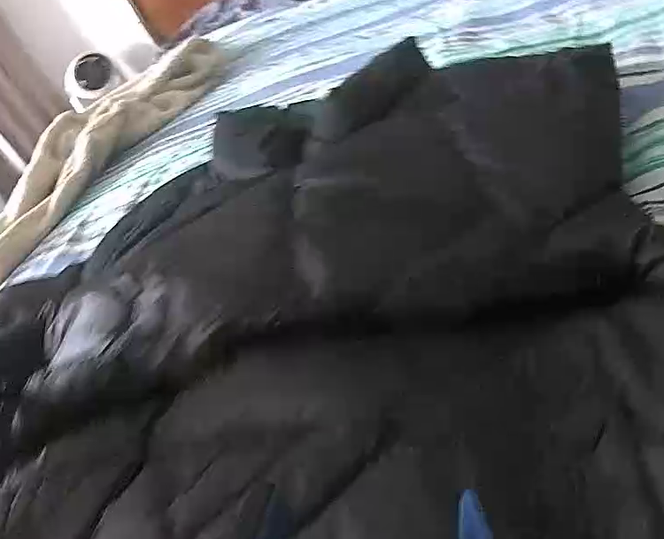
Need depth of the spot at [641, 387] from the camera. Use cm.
14.4 centimetres, roughly.
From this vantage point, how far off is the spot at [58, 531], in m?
Estimated at 0.197 metres.
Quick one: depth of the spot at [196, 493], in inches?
The spot at [196, 493] sits about 7.2 inches away.
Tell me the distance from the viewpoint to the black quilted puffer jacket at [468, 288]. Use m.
About 0.207 metres.
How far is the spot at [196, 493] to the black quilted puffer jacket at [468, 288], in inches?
approx 5.1 inches
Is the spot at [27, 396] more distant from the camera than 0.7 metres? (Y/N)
N
